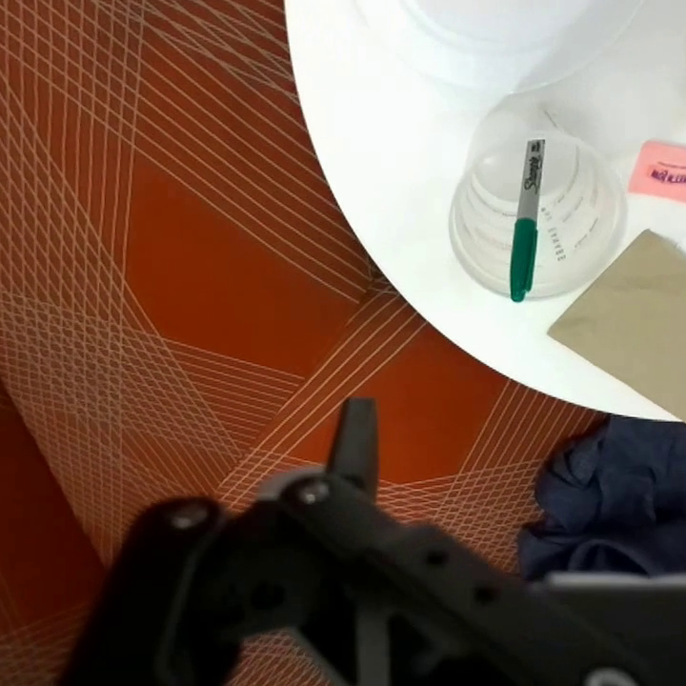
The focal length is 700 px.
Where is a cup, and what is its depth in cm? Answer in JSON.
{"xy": [474, 244], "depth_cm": 39.0}
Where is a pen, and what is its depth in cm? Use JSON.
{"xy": [526, 225], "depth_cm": 39.2}
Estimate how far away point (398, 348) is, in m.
0.851
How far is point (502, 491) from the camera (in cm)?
97.6
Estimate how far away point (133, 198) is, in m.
0.756
